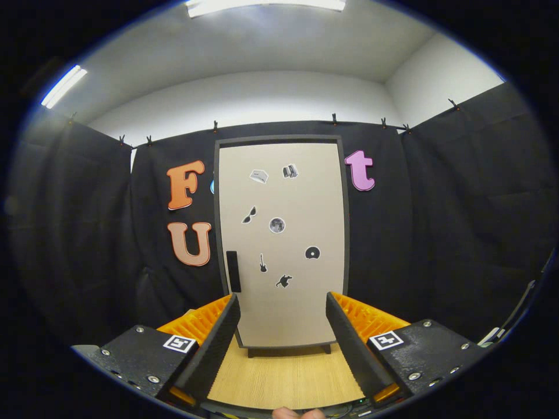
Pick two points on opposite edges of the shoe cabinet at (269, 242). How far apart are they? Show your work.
Physical size ≈ 36.0 cm
Opposite edges: (222, 244), (348, 240)
Apparent size = √((348 - 222)² + (244 - 240)²) = 126 px
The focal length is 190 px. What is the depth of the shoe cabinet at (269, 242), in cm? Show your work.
Distance from the camera = focal length · physical size / apparent size = 190 · 36.0 / 126 = 54.3 cm
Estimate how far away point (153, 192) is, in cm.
102.4
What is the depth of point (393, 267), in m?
1.073
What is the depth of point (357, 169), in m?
1.085
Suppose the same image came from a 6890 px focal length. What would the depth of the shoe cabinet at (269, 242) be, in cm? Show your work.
Distance from the camera = focal length · physical size / apparent size = 6890 · 36.0 / 126 = 1968.6 cm
